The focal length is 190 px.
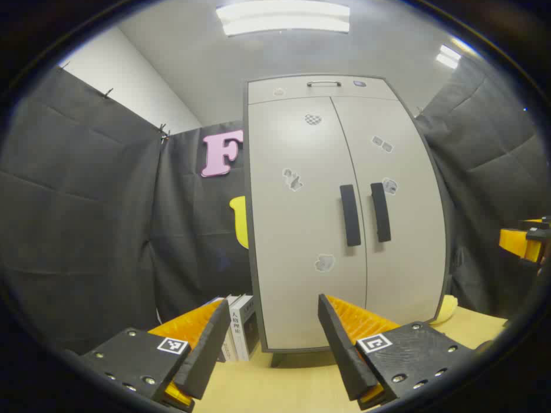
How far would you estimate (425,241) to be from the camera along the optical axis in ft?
1.344

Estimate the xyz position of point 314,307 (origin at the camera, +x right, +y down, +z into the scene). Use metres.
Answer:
(0.105, 0.305, 0.427)

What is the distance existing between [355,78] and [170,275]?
5.219 feet

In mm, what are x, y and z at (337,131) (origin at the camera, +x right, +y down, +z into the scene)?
(183, -253, 495)

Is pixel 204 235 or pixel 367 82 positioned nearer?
pixel 367 82

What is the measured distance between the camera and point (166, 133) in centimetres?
132.3

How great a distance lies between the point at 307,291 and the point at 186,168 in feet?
3.945

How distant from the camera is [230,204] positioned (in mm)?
1166

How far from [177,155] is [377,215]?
1.373 meters

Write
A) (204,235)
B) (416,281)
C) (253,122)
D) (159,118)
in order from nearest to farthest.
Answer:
(416,281)
(253,122)
(204,235)
(159,118)

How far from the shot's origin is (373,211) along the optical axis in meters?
0.444

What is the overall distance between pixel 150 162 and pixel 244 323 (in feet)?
4.302

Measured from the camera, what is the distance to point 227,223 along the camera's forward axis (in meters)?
1.143

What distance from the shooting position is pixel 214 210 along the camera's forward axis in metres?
1.159

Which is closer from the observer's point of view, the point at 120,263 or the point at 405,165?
the point at 405,165

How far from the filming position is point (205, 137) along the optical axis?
4.196 feet

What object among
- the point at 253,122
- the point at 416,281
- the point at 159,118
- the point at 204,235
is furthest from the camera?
the point at 159,118

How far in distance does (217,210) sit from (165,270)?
60.7 cm

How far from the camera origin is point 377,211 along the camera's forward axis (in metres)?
0.419

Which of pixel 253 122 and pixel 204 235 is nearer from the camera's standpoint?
pixel 253 122

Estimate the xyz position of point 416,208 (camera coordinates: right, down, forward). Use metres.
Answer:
(0.401, 0.006, 0.427)

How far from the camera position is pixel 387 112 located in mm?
476

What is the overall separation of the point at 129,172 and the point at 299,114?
107.3 centimetres
